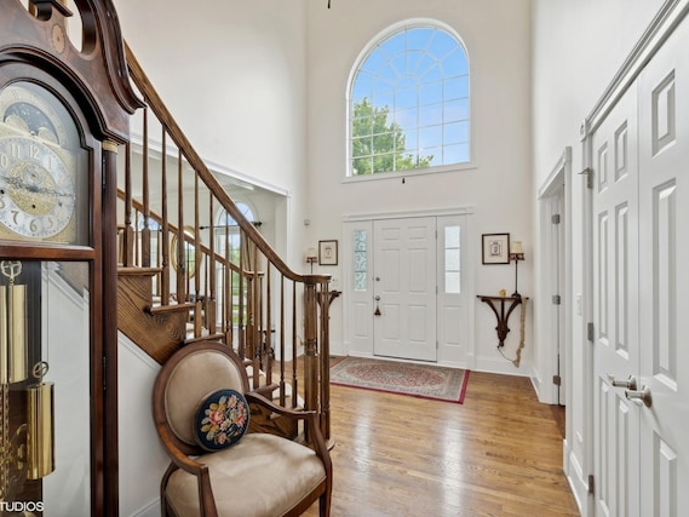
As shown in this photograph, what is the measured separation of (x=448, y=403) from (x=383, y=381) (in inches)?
33.4

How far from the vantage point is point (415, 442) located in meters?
2.78

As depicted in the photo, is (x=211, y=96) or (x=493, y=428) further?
(x=211, y=96)

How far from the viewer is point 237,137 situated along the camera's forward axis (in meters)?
4.21

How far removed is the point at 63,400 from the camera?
1.09m

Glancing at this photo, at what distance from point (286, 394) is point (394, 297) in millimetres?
2786

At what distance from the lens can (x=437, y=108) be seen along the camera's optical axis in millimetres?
5158

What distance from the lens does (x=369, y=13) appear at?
5364 millimetres

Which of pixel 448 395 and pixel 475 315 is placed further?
pixel 475 315

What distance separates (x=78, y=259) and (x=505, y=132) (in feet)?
15.8

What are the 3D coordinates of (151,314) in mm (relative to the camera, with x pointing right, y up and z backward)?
(-893, -258, -1685)

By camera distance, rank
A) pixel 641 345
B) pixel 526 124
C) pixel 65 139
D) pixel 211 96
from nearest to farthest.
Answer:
pixel 65 139
pixel 641 345
pixel 211 96
pixel 526 124

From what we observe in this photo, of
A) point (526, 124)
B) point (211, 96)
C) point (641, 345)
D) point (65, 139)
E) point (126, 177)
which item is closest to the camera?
point (65, 139)

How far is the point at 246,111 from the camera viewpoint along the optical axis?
4.34 m

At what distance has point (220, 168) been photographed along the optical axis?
3890 mm

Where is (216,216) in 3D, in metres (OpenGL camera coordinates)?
(-2.11, 0.70, -6.02)

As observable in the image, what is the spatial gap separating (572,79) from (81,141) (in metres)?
2.72

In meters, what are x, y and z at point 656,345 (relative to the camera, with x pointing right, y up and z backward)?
(1.01, -0.28, -1.23)

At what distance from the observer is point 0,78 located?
0.85 m

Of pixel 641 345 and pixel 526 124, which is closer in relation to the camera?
pixel 641 345

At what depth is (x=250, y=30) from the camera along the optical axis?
440 centimetres

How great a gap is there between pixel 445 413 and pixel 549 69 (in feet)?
10.2

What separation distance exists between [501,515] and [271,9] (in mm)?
5705
